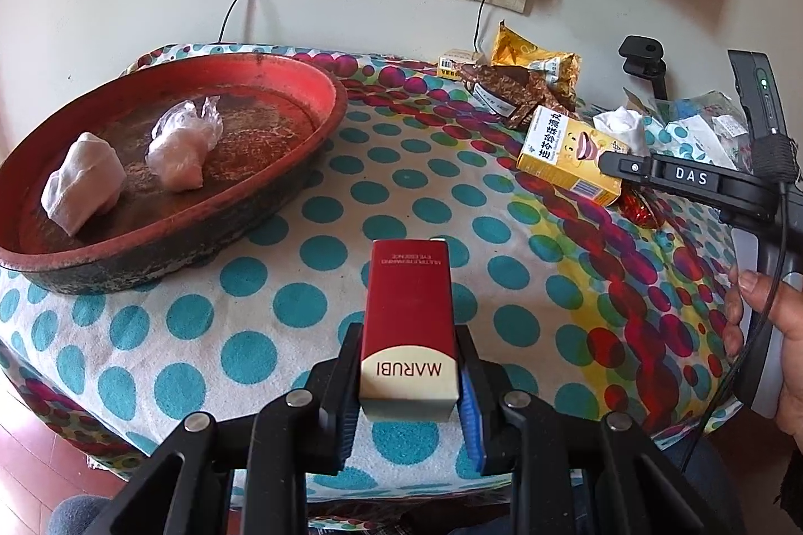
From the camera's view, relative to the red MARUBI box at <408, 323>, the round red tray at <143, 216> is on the left.
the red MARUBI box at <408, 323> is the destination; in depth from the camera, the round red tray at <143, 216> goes closer
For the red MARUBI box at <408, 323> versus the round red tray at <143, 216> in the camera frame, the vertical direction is down.
